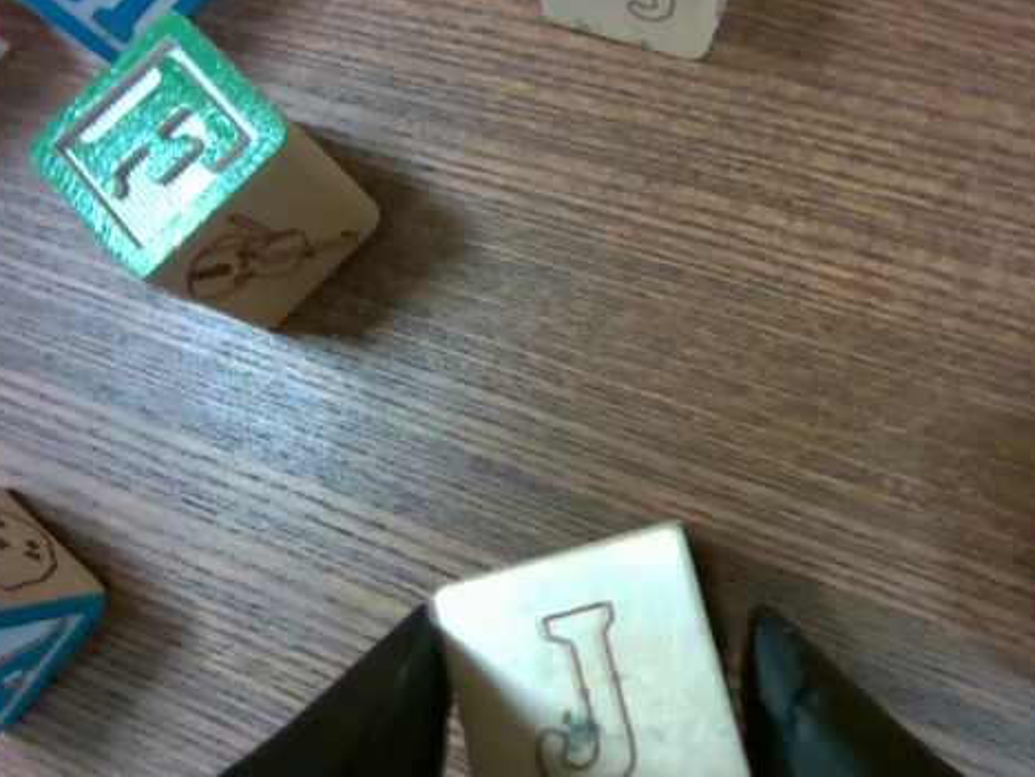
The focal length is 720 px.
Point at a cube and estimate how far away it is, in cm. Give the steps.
Pixel: (211, 193)
Edges: (125, 265), (278, 111)
Size in the image = √((278 - 125)² + (265 - 111)²) = 217 px
Actual size ≈ 2.9 cm
Distance from the camera = focal length × actual size / size in the image = 720 × 2.9 / 217 = 9.6 cm
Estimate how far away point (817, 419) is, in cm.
11.1
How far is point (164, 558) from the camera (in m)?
0.119
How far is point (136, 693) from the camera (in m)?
0.115
